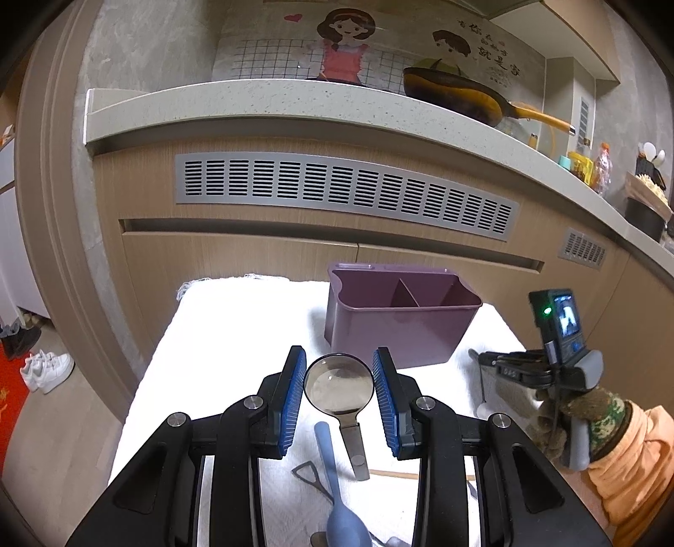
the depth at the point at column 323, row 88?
~25.8 centimeters
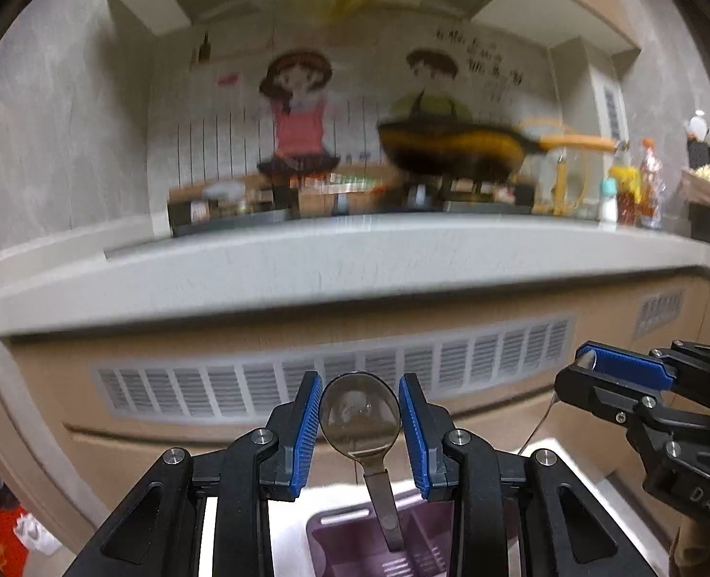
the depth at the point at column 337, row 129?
~71.0 centimeters
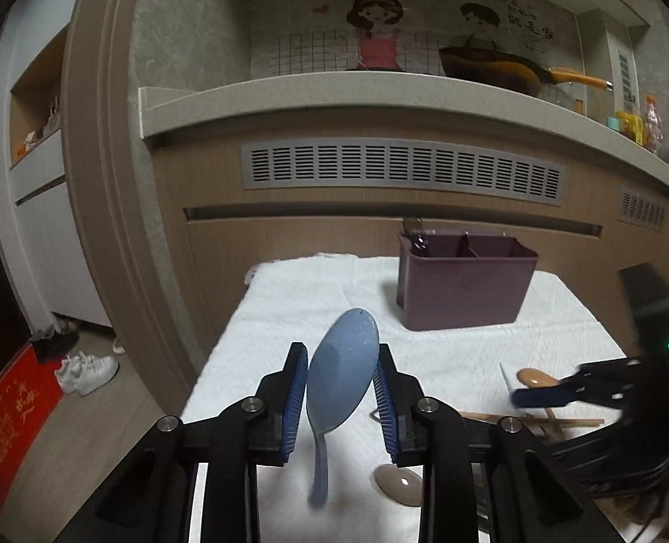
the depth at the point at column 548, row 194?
~39.7 centimeters
